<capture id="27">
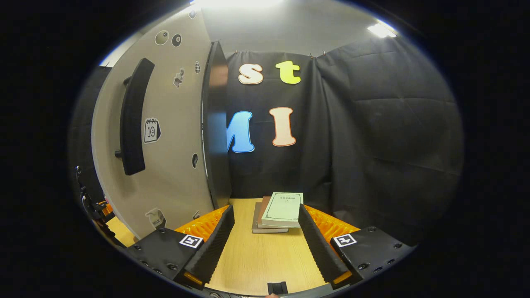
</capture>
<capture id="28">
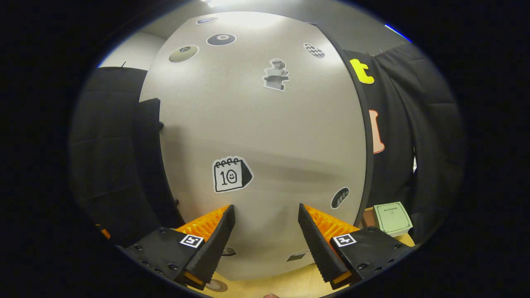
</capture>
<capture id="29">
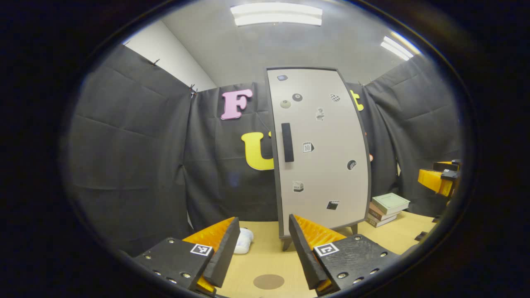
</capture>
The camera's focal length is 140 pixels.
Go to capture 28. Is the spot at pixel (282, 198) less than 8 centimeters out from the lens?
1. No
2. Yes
1.
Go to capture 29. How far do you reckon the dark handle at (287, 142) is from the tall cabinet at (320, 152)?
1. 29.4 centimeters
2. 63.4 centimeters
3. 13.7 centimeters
3.
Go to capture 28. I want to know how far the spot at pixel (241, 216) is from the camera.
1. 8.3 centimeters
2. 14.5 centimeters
2.
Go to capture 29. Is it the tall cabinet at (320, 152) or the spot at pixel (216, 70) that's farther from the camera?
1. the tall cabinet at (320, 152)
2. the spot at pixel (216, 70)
2.
